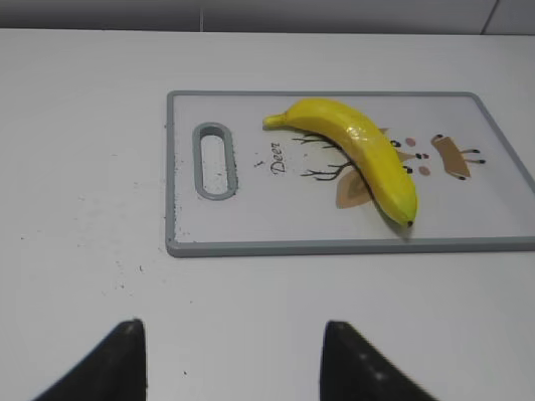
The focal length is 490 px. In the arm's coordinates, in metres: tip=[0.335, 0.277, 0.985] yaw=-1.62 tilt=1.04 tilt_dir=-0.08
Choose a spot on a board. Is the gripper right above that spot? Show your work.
Board: pixel (284, 193)
Where the gripper would land: below the image
Offset right in the image ≈ 0.063 m
Offset up in the image ≈ 0.266 m
Image right, in the arm's axes = (cos(yaw), sin(yaw)) = (cos(-1.62), sin(-1.62)) = (-0.049, -0.999)
Image up, in the arm's axes = (-sin(yaw), cos(yaw)) = (0.999, -0.049)
Move = offset right × image right + offset up × image up = 0.063 × (-0.049, -0.999) + 0.266 × (0.999, -0.049) = (0.263, -0.076) m
New position = tip + move = (0.335, 0.277) + (0.263, -0.076) = (0.598, 0.201) m
Length of the move = √(0.263² + (-0.076)²) = 0.274 m
Lined up (within 0.02 m)? 0.274 ≥ 0.02, so no
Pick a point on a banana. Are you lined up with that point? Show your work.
Banana: pixel (333, 120)
Where the gripper would land: below the image
Offset right in the image ≈ 0.113 m
Offset up in the image ≈ 0.343 m
Image right, in the arm's axes = (cos(yaw), sin(yaw)) = (cos(-1.62), sin(-1.62)) = (-0.049, -0.999)
Image up, in the arm's axes = (-sin(yaw), cos(yaw)) = (0.999, -0.049)
Move = offset right × image right + offset up × image up = 0.113 × (-0.049, -0.999) + 0.343 × (0.999, -0.049) = (0.337, -0.130) m
New position = tip + move = (0.335, 0.277) + (0.337, -0.130) = (0.672, 0.147) m
Length of the move = √(0.337² + (-0.130)²) = 0.361 m
Lined up (within 0.02 m)? 0.361 ≥ 0.02, so no
